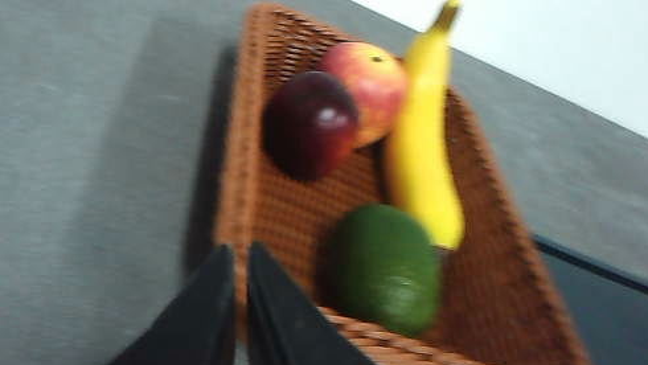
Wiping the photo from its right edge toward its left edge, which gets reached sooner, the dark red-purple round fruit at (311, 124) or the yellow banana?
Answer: the yellow banana
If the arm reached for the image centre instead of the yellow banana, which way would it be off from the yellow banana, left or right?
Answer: left
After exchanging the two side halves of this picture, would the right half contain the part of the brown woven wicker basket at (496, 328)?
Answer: no
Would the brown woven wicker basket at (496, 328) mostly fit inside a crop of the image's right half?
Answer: yes
